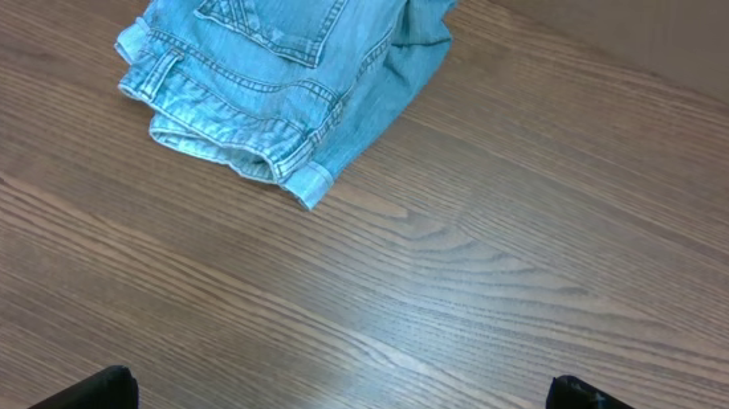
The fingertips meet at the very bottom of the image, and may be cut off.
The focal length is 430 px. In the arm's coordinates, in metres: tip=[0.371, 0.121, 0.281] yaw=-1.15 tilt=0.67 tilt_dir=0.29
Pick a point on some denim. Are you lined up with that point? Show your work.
Denim: at (273, 80)
Spot straight below the gripper: (310, 345)
Error right in the image ≈ -0.038 m
Error up in the image ≈ 0.230 m
Image right, in the arm's axes = (cos(yaw), sin(yaw)) = (cos(-1.15), sin(-1.15)) = (0.408, -0.913)
Image up, in the arm's axes = (-sin(yaw), cos(yaw)) = (0.913, 0.408)
Move = error right * image right + error up * image up = -0.038 * (0.408, -0.913) + 0.230 * (0.913, 0.408) = (0.194, 0.129) m
New position = tip + move = (0.371, 0.121) + (0.194, 0.129) = (0.565, 0.250) m
Distance to move = sqrt(0.194^2 + 0.129^2) = 0.233 m
Lined up (within 0.02 m)? 0.233 >= 0.02, so no
